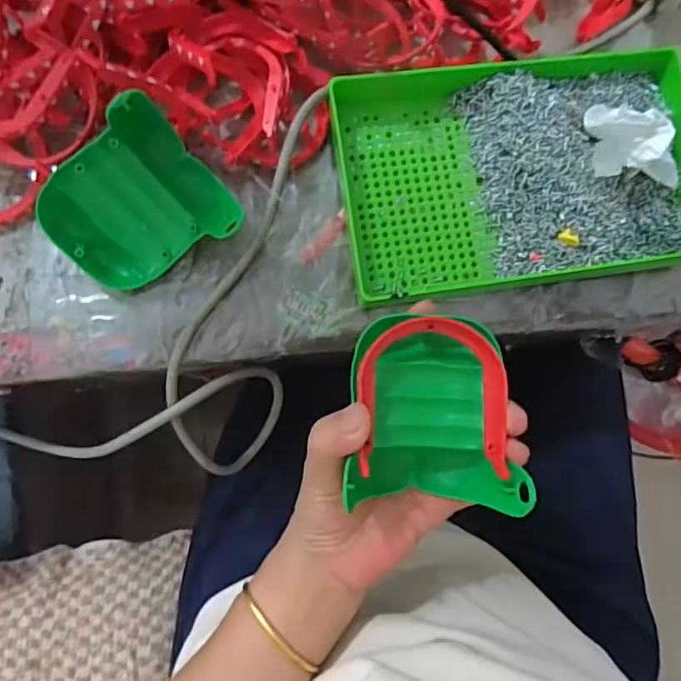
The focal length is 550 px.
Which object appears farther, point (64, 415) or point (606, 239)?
point (64, 415)

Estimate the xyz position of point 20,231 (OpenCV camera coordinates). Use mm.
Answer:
(-204, -70, 351)

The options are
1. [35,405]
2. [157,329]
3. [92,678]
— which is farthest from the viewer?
[35,405]

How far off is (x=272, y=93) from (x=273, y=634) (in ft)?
1.06

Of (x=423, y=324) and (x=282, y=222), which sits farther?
(x=282, y=222)

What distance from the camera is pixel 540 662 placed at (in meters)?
0.29

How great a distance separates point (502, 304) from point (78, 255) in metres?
0.27

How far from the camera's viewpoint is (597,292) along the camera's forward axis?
0.38 metres

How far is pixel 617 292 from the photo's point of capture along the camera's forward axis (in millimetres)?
381

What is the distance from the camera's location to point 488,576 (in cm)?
37.7

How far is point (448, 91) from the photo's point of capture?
0.38 m

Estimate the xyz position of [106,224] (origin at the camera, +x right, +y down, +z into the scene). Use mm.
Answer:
(-140, -69, 327)

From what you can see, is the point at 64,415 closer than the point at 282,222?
No

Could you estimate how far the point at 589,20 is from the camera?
0.41 meters

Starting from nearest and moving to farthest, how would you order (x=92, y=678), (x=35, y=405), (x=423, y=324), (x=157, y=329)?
1. (x=423, y=324)
2. (x=157, y=329)
3. (x=92, y=678)
4. (x=35, y=405)

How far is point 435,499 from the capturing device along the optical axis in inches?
12.23

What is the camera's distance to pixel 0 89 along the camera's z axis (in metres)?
0.33

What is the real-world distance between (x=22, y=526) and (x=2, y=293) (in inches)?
14.19

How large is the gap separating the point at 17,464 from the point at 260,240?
0.42 m

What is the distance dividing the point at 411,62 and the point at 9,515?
57.9cm

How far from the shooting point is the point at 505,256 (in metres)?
0.36

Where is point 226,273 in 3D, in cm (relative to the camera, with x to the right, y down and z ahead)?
(-7.5, -4.4, 36.1)

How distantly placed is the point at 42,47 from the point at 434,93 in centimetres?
24.6
